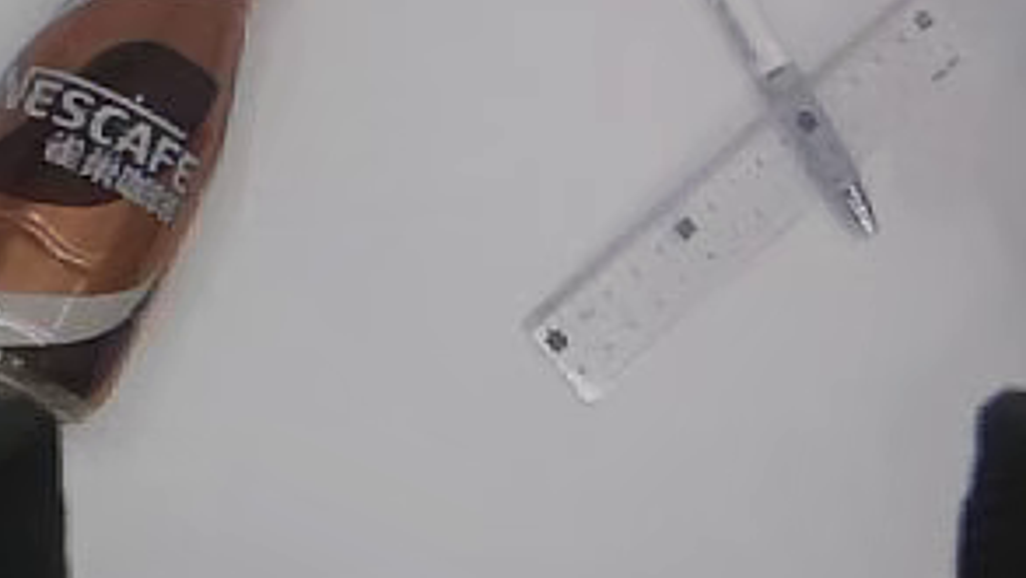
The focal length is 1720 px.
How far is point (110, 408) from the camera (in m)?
0.442
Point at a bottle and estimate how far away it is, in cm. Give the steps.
Position in the image: (57, 218)
Edge pixels: (24, 52), (218, 149)
Apparent size = √((218 − 24)² + (149 − 52)²) = 217 px
Actual size ≈ 5.2 cm
Distance from the camera = focal length × actual size ÷ apparent size = 1720 × 5.2 ÷ 217 = 41.2 cm
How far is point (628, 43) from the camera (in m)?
0.509
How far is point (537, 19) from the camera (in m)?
0.504
